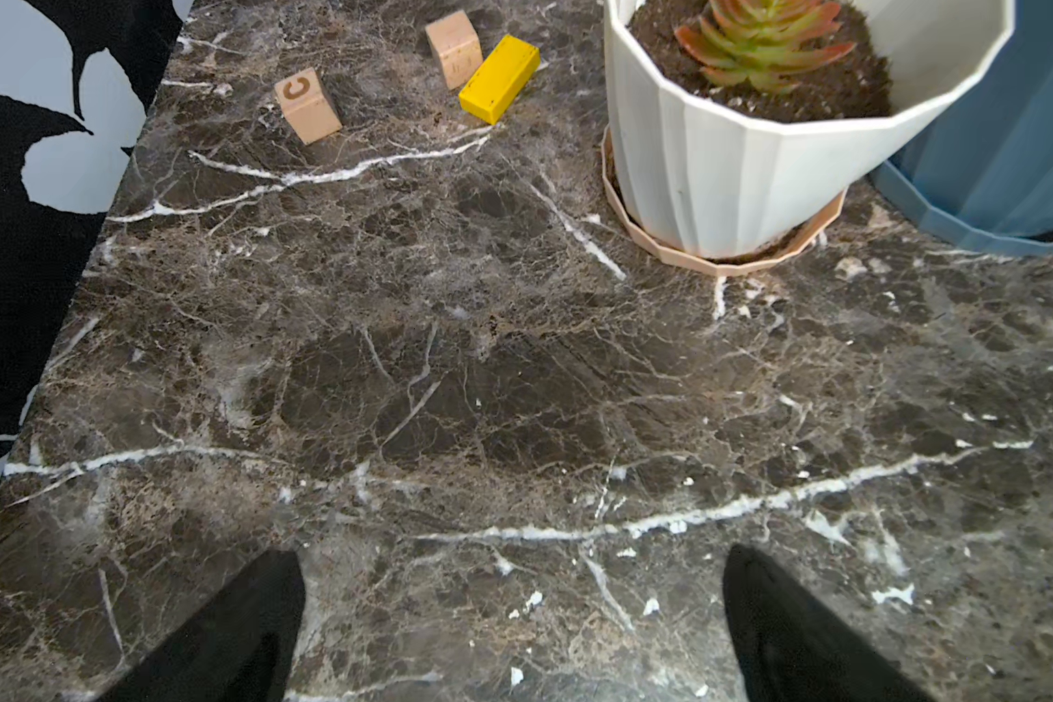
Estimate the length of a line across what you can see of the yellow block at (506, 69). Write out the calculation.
True size: about 6.1 cm
Opposite edges: (473, 114), (526, 43)
Apparent size = sqrt((526 - 473)^2 + (114 - 43)^2) = 89 px
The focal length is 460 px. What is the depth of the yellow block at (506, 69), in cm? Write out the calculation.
Depth = focal length * true size / apparent size = 460 * 6.1 / 89 = 31.5 cm
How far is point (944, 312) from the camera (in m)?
0.241
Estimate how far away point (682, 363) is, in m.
0.249
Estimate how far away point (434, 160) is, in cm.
31.3
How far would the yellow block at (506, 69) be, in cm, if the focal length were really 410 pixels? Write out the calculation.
Depth = focal length * true size / apparent size = 410 * 6.1 / 89 = 28.1 cm
